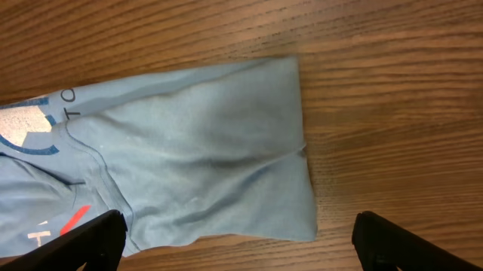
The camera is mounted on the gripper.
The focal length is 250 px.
<question>What lateral offset do the fingertips have to make up to be aligned with the grey garment at (186, 157)? Answer in cm. Round it. Use a full sentence.</question>
<answer>The side offset from the fingertips to the grey garment at (186, 157) works out to 5 centimeters left.</answer>
